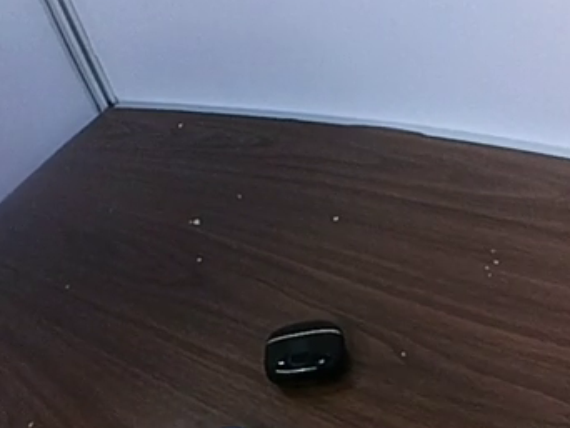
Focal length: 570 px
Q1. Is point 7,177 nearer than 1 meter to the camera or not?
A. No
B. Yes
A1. B. Yes

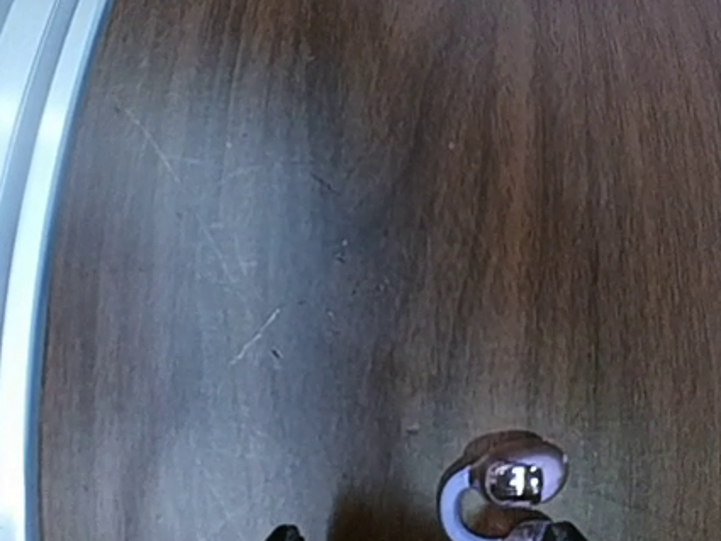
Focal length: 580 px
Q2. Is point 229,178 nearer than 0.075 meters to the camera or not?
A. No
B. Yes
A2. A. No

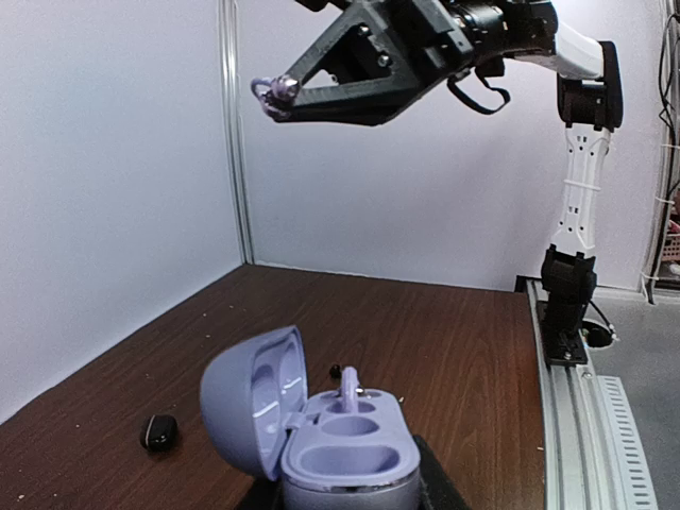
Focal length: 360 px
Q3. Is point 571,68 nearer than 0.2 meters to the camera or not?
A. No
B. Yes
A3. A. No

